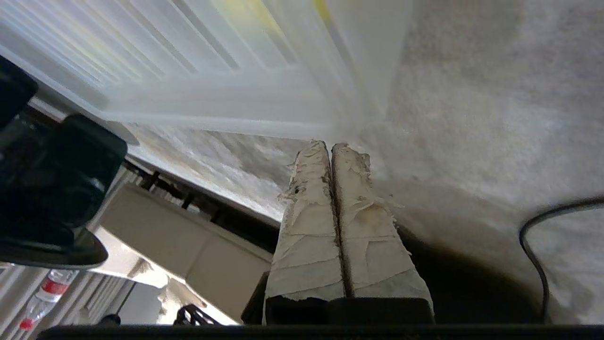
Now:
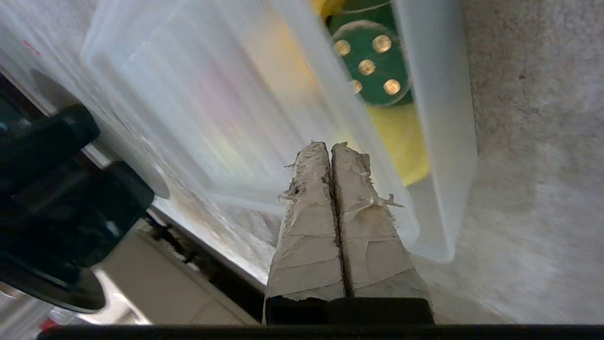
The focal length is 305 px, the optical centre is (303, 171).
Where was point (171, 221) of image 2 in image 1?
[155, 168]
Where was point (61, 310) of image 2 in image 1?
[63, 271]
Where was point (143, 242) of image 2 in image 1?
[135, 194]
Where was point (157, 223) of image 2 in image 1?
[146, 172]
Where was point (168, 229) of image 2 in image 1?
[158, 177]
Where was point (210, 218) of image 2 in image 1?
[183, 156]
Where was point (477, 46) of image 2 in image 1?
out of view
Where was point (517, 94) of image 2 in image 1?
out of view
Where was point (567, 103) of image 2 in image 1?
out of view
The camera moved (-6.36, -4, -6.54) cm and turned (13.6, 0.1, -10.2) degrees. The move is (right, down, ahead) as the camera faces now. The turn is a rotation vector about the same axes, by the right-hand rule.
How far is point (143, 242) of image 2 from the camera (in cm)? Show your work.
In image 1: (135, 194)
Lens distortion: small
Corrected for the turn = (135, 194) rotated by (-13.6, -0.1, 10.2) degrees = (120, 237)
Disparity in x = 120 − 143 = -23 px
Pixels from centre = 120 − 303 = -183 px
Depth = (focal length × move right − pixels from centre × move ahead) ÷ disparity = (305 × (-6.36) − (-183) × (-6.54)) ÷ (-23) = (-1939.8 − 1196.82) ÷ (-23) = -3136.62 ÷ (-23) = 136.4 cm
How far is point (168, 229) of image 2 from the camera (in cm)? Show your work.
In image 1: (158, 177)
Lens distortion: small
Corrected for the turn = (158, 177) rotated by (-13.6, -0.1, 10.2) degrees = (149, 224)
Disparity in x = 149 − 168 = -19 px
Pixels from centre = 149 − 303 = -154 px
Depth = (focal length × move right − pixels from centre × move ahead) ÷ disparity = (305 × (-6.36) − (-154) × (-6.54)) ÷ (-19) = (-1939.8 − 1007.16) ÷ (-19) = -2946.96 ÷ (-19) = 155.1 cm
